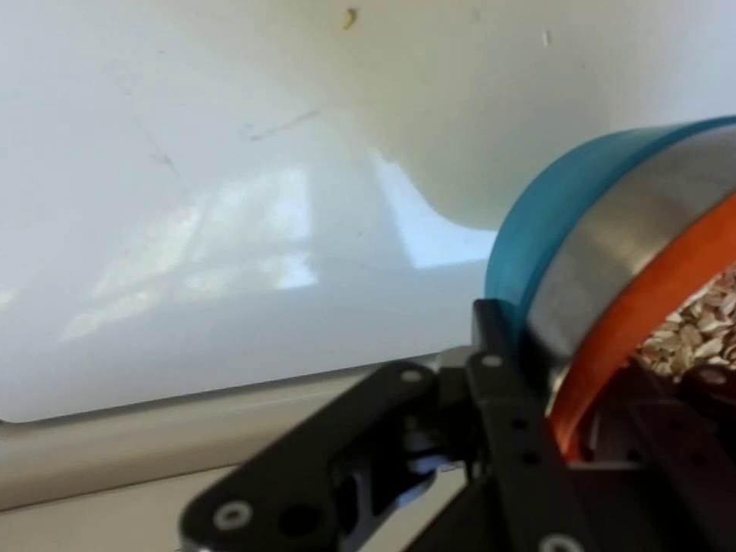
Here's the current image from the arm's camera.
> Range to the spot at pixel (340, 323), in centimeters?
25 cm
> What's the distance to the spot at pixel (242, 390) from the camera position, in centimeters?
27 cm
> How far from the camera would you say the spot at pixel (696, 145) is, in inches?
5 in
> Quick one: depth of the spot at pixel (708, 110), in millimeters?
221 mm
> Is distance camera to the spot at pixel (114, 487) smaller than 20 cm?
no
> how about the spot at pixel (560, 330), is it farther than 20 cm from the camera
no
